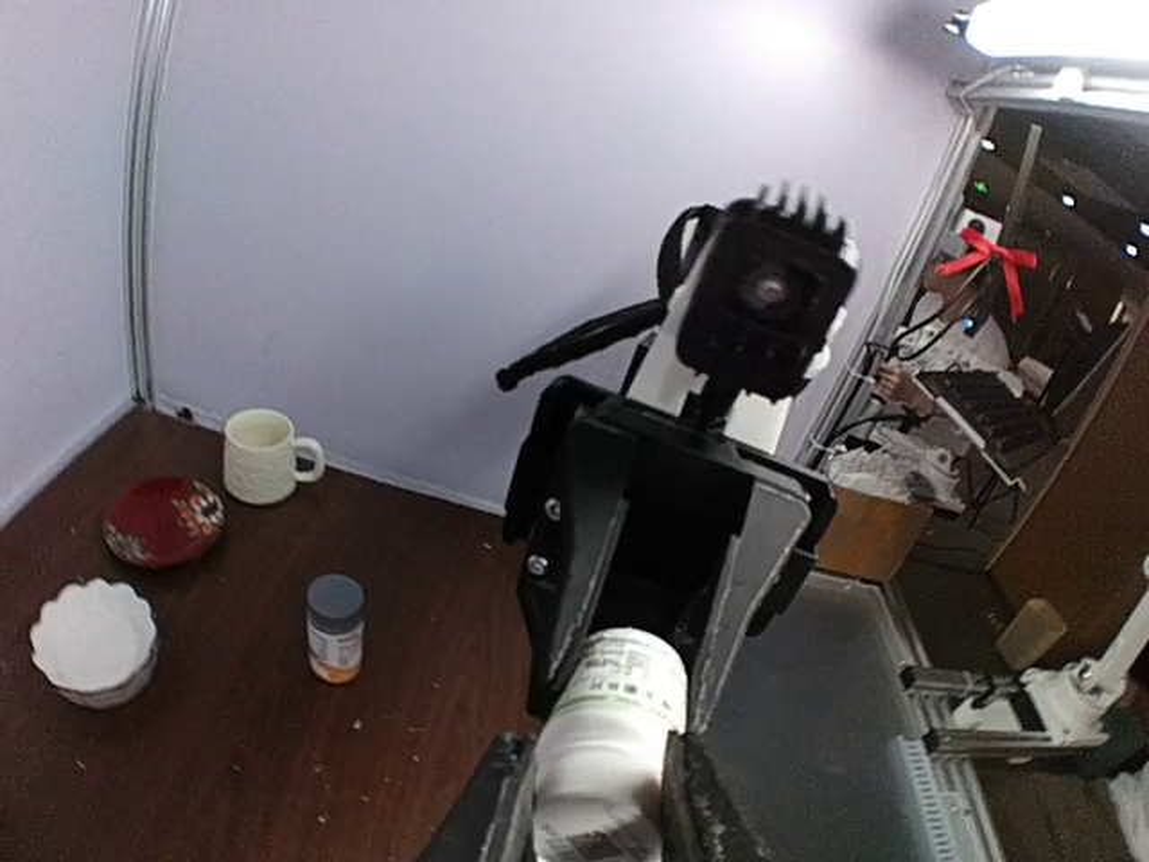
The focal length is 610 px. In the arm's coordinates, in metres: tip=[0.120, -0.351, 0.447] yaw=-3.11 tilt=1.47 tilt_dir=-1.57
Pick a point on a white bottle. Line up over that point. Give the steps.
White bottle: at (600, 753)
Where the gripper would land: (597, 762)
Error right in the picture ≈ 0.000 m
Error up in the picture ≈ 0.002 m
Picture right, in the arm's axes = (cos(yaw), sin(yaw)) = (cos(-3.11), sin(-3.11)) = (-1.000, -0.032)
Picture up, in the arm's axes = (-sin(yaw), cos(yaw)) = (0.032, -1.000)
Move = error right × picture right + error up × picture up = 0.000 × (-1.000, -0.032) + 0.002 × (0.032, -1.000) = (0.000, -0.002) m
Goal = tip + move = (0.120, -0.351) + (0.000, -0.002) = (0.120, -0.353) m
Distance to move = √(0.000² + (-0.002)²) = 0.002 m
Lined up before the move (within 0.02 m)? 0.002 < 0.02, so yes
